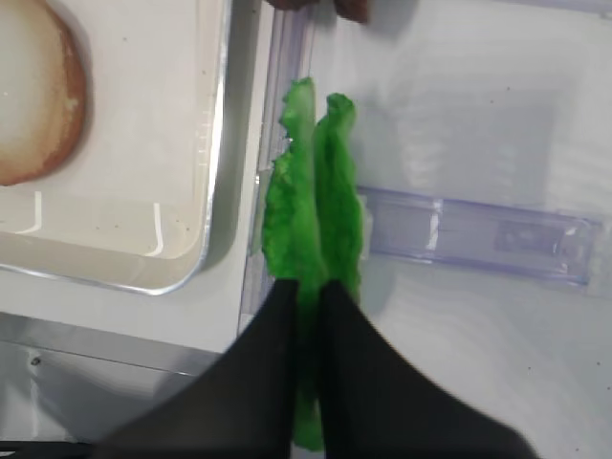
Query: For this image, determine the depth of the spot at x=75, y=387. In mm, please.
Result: 523 mm
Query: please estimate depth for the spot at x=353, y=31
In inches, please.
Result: 8.7 in
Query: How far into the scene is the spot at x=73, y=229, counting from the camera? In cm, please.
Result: 24.8 cm
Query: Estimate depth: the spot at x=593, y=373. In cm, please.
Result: 24.1 cm
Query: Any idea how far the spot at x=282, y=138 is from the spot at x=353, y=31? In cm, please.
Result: 6.0 cm
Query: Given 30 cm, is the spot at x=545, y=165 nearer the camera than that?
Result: yes
